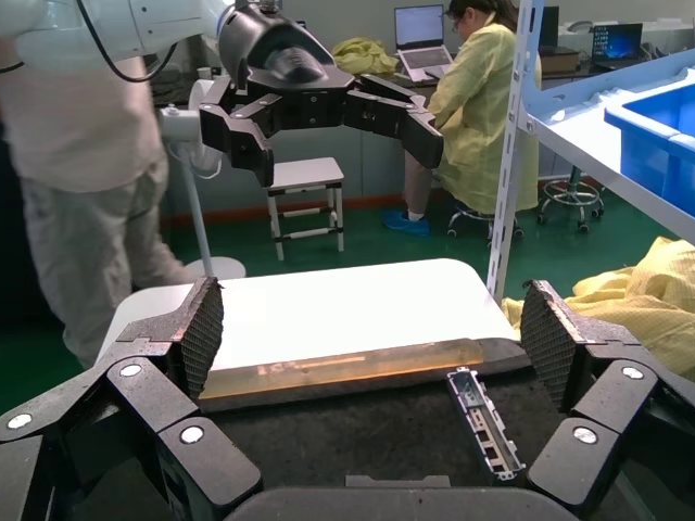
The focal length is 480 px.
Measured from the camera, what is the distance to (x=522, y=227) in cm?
256.4

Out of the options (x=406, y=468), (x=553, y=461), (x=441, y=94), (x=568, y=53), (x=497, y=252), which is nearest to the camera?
(x=553, y=461)

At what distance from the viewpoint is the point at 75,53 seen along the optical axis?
515mm

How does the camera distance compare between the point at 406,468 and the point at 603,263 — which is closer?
the point at 406,468

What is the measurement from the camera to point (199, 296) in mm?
135

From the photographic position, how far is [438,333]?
0.659 meters

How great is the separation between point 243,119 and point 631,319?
576mm

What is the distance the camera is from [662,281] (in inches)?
26.36

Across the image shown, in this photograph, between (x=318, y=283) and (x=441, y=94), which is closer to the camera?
(x=318, y=283)

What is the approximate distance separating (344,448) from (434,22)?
240.4 cm

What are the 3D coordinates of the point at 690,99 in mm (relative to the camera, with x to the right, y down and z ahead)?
(306, -144, 420)

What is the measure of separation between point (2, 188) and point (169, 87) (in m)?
0.769

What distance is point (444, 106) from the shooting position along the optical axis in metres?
2.155

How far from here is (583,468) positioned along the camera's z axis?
0.241 ft

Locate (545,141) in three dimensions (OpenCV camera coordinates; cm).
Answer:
(22.9, -13.7, 54.7)

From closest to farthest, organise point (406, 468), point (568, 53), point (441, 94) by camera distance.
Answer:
point (406, 468) < point (441, 94) < point (568, 53)

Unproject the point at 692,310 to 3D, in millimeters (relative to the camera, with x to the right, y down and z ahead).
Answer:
(462, 68, 629)

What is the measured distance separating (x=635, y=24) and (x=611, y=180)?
2.833 m

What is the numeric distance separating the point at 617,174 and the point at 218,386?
47.1cm

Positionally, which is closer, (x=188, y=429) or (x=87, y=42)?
(x=188, y=429)

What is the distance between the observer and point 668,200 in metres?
0.381

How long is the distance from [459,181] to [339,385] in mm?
1861

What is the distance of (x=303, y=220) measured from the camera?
252.9 cm
